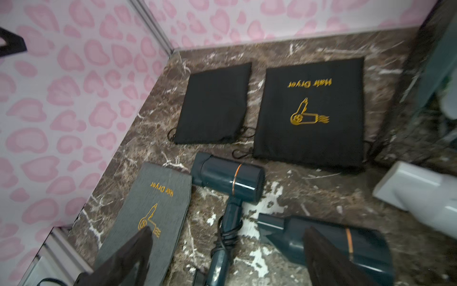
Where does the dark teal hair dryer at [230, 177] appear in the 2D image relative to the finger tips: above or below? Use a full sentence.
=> In the 2D image, the dark teal hair dryer at [230, 177] is above the finger tips.
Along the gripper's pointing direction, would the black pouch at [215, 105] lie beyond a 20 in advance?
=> No.
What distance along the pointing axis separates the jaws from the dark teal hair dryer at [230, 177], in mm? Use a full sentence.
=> The remaining forward travel before the fingers are even with the dark teal hair dryer at [230, 177] is 174 mm.
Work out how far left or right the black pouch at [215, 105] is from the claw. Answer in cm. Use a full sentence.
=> The left/right displacement of the black pouch at [215, 105] relative to the tool tip is 3.7 cm to the left.
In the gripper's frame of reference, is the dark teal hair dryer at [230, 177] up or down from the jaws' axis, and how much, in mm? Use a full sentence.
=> The up/down move of the end effector in its own frame that lines it up with the dark teal hair dryer at [230, 177] is 94 mm down.
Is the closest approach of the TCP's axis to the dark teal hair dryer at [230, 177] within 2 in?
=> No.
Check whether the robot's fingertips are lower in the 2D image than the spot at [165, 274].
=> No.
